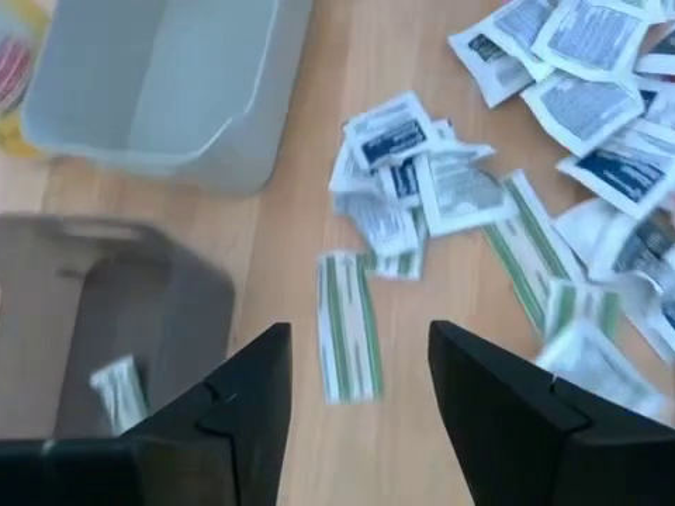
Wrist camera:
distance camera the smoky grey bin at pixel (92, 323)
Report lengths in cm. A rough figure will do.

Somewhere near 31 centimeters.

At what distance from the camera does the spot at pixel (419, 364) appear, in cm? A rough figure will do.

That's 26 centimeters.

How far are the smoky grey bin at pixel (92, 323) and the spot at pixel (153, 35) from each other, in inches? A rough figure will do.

Somewhere around 9 inches.

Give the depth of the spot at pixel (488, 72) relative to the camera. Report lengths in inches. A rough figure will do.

Around 11 inches.

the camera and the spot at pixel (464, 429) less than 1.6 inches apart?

no

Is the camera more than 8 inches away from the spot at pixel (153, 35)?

yes

